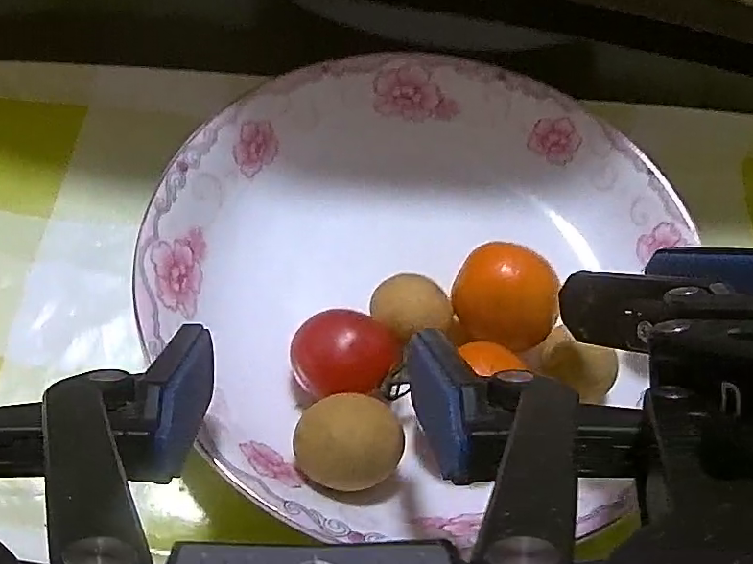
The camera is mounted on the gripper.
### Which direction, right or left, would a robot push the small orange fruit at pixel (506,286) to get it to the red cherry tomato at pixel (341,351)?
left

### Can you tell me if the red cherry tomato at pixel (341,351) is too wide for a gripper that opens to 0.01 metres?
yes

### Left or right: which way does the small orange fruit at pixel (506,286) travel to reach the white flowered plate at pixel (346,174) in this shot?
left

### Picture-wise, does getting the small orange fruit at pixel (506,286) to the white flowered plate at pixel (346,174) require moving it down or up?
up

